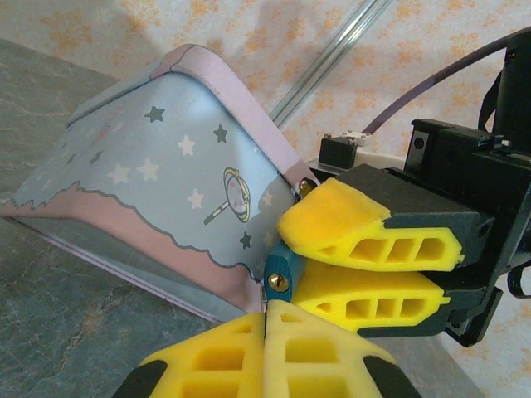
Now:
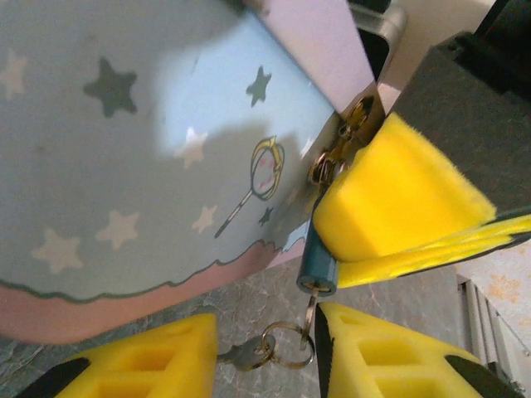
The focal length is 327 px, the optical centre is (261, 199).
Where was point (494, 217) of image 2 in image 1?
moved
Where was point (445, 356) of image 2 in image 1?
on the gripper
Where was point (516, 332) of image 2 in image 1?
out of view
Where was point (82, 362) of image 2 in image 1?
on the gripper
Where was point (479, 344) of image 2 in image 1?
out of view
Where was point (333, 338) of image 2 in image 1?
on the gripper
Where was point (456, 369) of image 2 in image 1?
on the gripper
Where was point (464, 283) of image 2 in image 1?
out of view
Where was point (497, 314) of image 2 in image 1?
out of view
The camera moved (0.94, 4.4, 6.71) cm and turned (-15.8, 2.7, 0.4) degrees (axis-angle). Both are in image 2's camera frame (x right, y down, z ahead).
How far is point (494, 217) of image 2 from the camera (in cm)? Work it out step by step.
Same point in image 1: it moved, so can't triangulate
Estimated depth: about 7.1 cm
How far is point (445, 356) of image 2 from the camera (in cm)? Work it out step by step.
Same point in image 1: it moves with the camera, so can't triangulate
Estimated depth: about 6.2 cm
